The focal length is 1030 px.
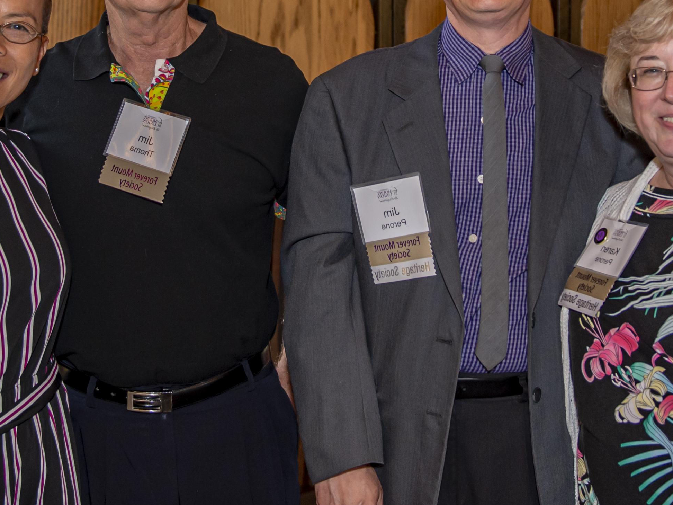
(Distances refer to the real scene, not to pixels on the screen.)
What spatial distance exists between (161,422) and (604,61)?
3.62 ft

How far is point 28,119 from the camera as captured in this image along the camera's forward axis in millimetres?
2037

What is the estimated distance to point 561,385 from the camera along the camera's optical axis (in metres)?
1.83

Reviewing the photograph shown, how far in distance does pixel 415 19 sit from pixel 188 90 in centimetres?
147

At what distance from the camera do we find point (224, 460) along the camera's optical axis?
1.95 metres

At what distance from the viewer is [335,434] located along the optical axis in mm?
1825

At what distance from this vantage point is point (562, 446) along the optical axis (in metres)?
1.83

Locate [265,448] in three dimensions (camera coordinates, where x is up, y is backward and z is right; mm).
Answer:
(-375, -2004, -136)

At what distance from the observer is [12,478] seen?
1706mm

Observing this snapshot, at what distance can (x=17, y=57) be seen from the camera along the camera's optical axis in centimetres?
180

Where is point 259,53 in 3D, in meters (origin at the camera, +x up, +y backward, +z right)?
(0.41, -2.11, -0.16)

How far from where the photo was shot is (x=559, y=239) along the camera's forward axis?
1.85 m

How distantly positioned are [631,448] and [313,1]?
77.2 inches

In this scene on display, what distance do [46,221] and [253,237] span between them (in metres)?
0.40

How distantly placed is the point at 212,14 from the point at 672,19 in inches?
37.5

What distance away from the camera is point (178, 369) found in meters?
1.90

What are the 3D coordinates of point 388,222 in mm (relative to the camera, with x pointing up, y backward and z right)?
(55, -1843, 93)

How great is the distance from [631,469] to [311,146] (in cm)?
79
